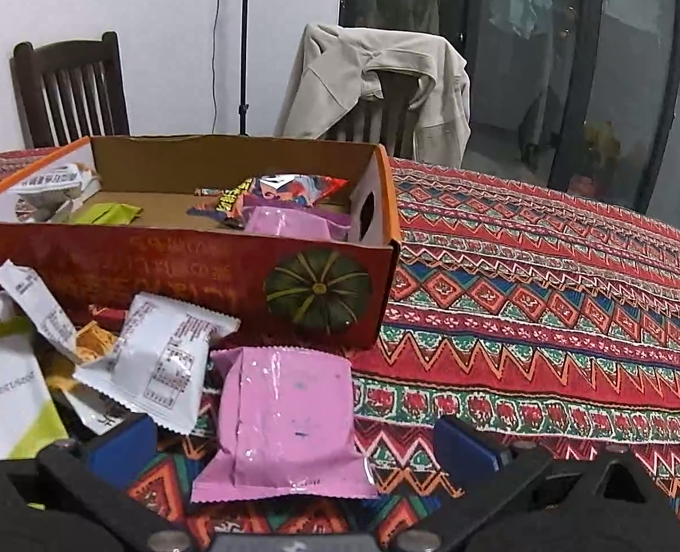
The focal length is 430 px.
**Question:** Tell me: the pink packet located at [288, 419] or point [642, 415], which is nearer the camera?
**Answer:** pink packet located at [288, 419]

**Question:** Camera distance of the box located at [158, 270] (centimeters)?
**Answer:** 23

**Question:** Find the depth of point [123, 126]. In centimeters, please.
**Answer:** 105

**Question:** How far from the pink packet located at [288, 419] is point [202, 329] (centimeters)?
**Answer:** 7

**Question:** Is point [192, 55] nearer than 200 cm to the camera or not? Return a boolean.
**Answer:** true

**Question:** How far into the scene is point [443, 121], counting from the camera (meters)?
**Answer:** 1.15

